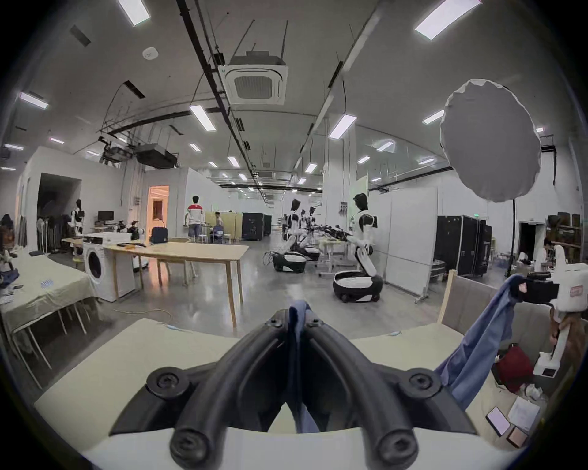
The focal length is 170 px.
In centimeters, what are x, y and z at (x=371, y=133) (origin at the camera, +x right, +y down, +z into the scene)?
(318.7, -420.5, 591.5)

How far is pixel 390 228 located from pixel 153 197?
8.32 metres

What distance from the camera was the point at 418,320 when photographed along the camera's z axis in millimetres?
1626

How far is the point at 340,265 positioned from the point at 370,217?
7.900 feet

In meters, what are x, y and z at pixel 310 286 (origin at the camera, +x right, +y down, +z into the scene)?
(0.281, 0.878, 2.921)

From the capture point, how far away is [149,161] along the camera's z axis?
4.56 meters

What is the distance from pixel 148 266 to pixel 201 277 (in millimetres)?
1459

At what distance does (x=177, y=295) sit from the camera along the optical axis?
202.1 centimetres

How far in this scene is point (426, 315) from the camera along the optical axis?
67.44 inches

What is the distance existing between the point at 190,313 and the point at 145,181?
694.9 cm

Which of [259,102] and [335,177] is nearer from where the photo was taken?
[259,102]

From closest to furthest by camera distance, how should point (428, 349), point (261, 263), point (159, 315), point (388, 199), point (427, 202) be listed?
point (428, 349) < point (159, 315) < point (427, 202) < point (388, 199) < point (261, 263)

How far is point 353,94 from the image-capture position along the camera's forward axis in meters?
3.86

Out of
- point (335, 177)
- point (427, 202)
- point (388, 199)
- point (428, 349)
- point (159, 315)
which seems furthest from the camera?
point (335, 177)

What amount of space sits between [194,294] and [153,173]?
21.139 feet

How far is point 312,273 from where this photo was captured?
3.66m

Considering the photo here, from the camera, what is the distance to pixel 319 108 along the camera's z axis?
4.89 m

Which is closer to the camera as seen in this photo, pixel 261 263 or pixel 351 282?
pixel 351 282

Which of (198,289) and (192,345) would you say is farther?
(198,289)

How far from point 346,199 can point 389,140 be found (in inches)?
150.33

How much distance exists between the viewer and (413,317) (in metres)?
1.72

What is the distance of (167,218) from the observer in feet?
18.59

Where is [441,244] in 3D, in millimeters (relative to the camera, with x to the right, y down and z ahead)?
(3494, 200, 3164)
